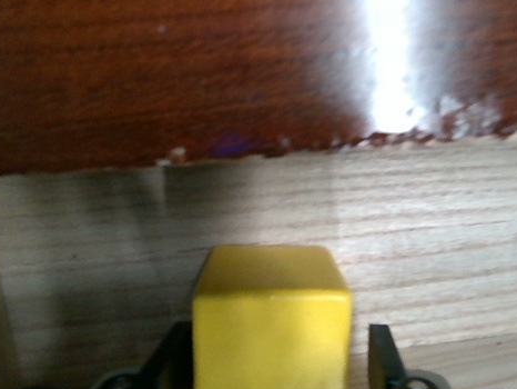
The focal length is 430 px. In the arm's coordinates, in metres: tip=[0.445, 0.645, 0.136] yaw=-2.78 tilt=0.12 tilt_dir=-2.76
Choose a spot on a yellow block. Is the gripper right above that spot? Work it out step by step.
Yellow block: at (272, 306)
Going straight down, the gripper lands at: (285, 345)
Gap right in the picture ≈ -0.006 m
Gap up in the picture ≈ 0.028 m
Picture right, in the arm's axes = (cos(yaw), sin(yaw)) = (cos(-2.78), sin(-2.78)) = (-0.935, -0.354)
Picture up, in the arm's axes = (-sin(yaw), cos(yaw)) = (0.354, -0.935)
Move = gap right × picture right + gap up × picture up = -0.006 × (-0.935, -0.354) + 0.028 × (0.354, -0.935) = (0.016, -0.024) m
Target = tip + move = (0.445, 0.645) + (0.016, -0.024) = (0.461, 0.621) m
Length of the move = √(0.016² + (-0.024)²) = 0.029 m
Lined up (within 0.02 m)? 0.029 ≥ 0.02, so no
